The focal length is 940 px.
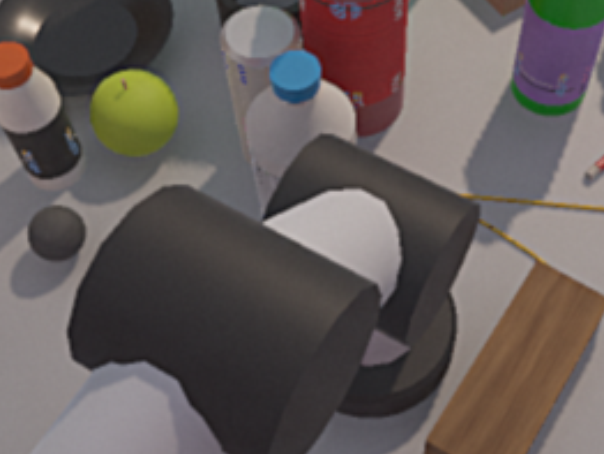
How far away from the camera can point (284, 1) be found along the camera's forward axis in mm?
805

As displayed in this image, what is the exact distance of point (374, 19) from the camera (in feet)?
2.02

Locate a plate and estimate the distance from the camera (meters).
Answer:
(86, 21), 0.801 meters

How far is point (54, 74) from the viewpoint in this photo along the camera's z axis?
771 mm

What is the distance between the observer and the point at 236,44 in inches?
23.94

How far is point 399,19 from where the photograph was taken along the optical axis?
63.4 cm

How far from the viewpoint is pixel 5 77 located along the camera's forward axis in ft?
2.02

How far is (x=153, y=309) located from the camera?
0.36 metres

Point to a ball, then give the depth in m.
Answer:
(56, 233), 0.660 m
